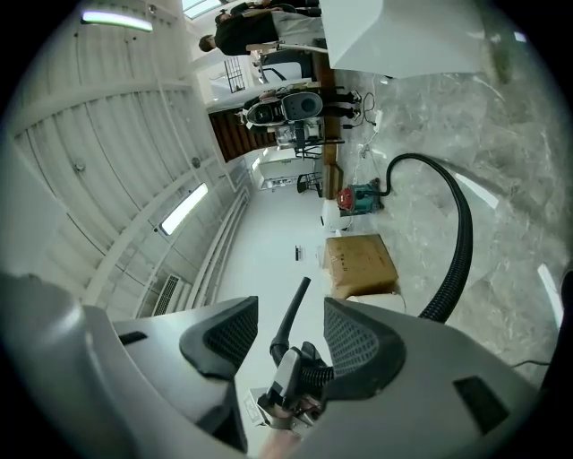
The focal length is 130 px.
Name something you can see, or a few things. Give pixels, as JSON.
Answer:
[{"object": "hose", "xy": [459, 241]}]

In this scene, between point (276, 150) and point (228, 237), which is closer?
point (228, 237)

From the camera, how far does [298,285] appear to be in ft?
6.730

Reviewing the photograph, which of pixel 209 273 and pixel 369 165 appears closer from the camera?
pixel 369 165

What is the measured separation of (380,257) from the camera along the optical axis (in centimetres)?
122.4

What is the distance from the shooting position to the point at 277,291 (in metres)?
2.031

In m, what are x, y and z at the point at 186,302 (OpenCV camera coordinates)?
(-1.485, 1.044, 1.559)

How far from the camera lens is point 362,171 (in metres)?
1.659

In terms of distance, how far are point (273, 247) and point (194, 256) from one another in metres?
1.510

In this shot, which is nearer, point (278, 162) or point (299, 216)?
point (299, 216)

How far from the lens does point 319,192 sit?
3.771m

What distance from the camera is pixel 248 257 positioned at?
259.1 centimetres

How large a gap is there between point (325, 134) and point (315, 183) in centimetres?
194.6

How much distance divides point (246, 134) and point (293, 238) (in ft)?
10.489

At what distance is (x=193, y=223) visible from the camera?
2222 mm

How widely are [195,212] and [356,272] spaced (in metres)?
2.753

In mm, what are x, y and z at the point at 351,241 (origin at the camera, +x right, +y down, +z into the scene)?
(689, 118, 1406)

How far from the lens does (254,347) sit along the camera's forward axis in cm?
148.5
